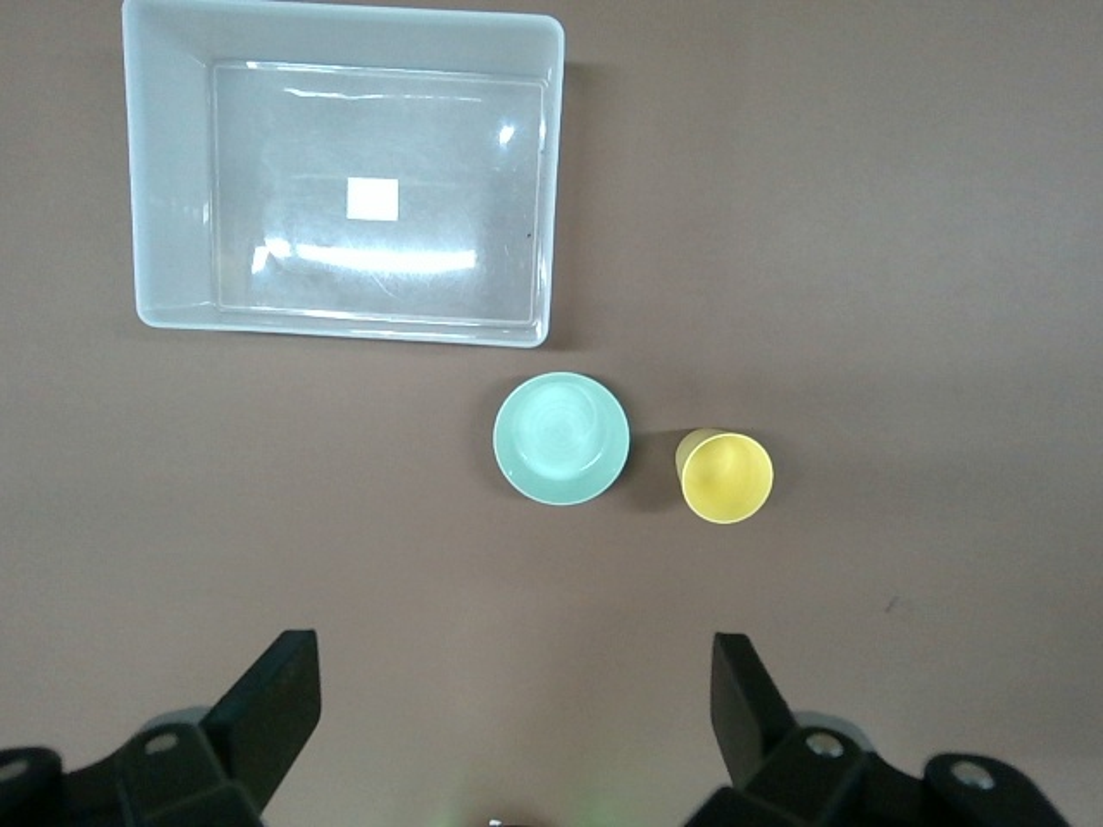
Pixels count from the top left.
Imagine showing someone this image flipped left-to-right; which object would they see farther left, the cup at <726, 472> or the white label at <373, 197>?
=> the cup
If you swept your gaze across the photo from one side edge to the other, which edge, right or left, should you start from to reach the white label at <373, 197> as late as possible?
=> right
